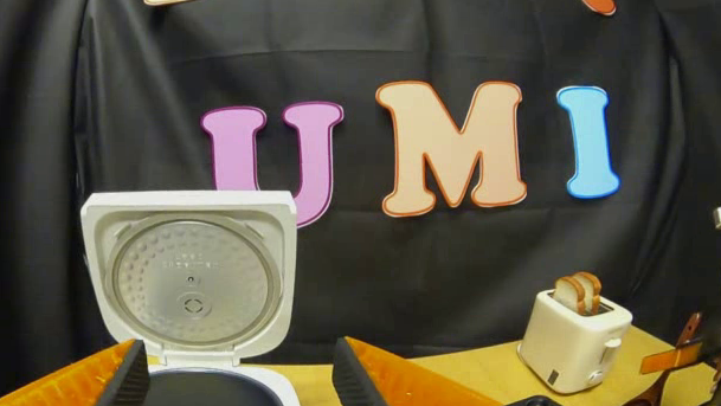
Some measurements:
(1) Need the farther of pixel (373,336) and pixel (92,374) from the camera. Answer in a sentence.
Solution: Pixel (373,336) sits farther back.
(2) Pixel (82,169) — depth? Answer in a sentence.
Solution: I'd estimate 674 mm.
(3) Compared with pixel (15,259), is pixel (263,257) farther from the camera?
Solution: No.
